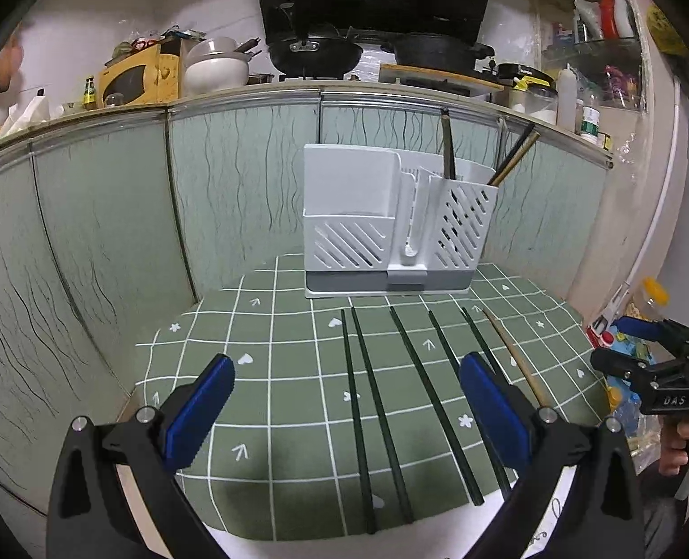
The photo places the spot at pixel column 368, row 445 at a depth of 0.191 m.
Checking the spot at pixel column 343, row 433 against the spot at pixel column 273, row 477, the farther from the camera turns out to be the spot at pixel column 343, row 433.
In the real scene, the spot at pixel column 393, row 243 and the spot at pixel column 433, row 295 are separated by 0.102 m, point to point.
Between the spot at pixel column 393, row 243 and the spot at pixel column 397, row 127, the lens is nearest to the spot at pixel column 393, row 243.
